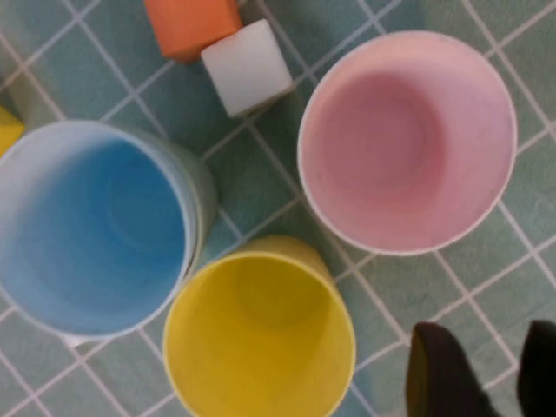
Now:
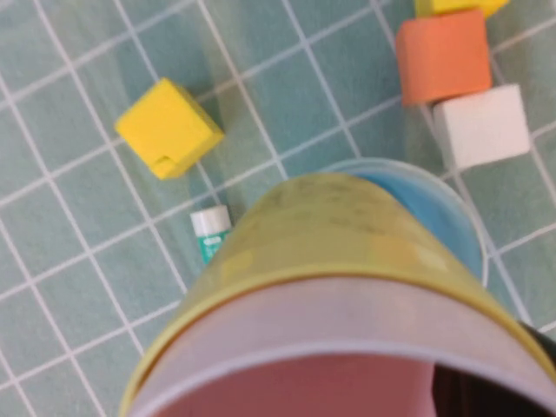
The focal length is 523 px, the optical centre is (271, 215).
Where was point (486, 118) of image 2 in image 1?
[243, 59]
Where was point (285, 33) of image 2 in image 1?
[57, 12]
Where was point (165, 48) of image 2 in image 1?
out of view
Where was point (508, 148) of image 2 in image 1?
[271, 85]
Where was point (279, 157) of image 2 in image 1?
hidden
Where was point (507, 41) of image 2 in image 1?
out of view
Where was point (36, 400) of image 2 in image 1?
out of view
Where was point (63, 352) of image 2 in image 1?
out of view
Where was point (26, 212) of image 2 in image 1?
out of view
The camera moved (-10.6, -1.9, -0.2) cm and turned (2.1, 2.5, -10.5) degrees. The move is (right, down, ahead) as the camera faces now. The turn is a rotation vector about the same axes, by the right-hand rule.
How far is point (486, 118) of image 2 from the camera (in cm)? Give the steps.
In image 1: (243, 59)
Lens distortion: small
Corrected for the turn = (243, 59) rotated by (-2.1, -2.5, 10.5) degrees = (248, 75)
Shift in x = 248 − 486 = -238 px
Pixels from centre = 248 − 271 = -23 px
Depth = (focal length × move right − pixels from centre × move ahead) / shift = (523 × (-10.6) − (-23) × (-0.2)) / (-238) = (-5543.8 − 4.6) / (-238) = -5548.4 / (-238) = 23.3 cm
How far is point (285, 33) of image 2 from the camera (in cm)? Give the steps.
In image 1: (57, 12)
Lens distortion: small
Corrected for the turn = (57, 12) rotated by (-2.1, -2.5, 10.5) degrees = (73, -7)
Shift in x = 73 − 285 = -212 px
Pixels from centre = 73 − 271 = -198 px
Depth = (focal length × move right − pixels from centre × move ahead) / shift = (523 × (-10.6) − (-198) × (-0.2)) / (-212) = (-5543.8 − 39.6) / (-212) = -5583.4 / (-212) = 26.3 cm
